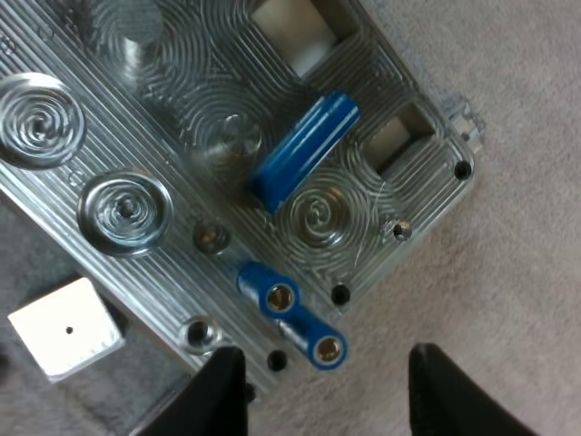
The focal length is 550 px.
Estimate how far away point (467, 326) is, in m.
0.373
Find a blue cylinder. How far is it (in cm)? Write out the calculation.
Location: (329, 120)
Edge pixels: (258, 197), (349, 98)
Size in pixels = sqrt((349 - 258)**2 + (197 - 98)**2) = 134 px
Real size ~ 6.1 cm
Depth = focal length * real size / size in pixels = 550 * 6.1 / 134 = 25.0 cm
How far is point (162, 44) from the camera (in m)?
0.246
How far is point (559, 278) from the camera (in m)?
0.393
